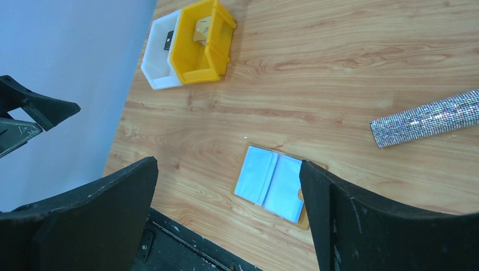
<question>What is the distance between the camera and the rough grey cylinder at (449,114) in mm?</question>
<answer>approx. 270 mm</answer>
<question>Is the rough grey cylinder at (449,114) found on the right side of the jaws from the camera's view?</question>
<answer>yep</answer>
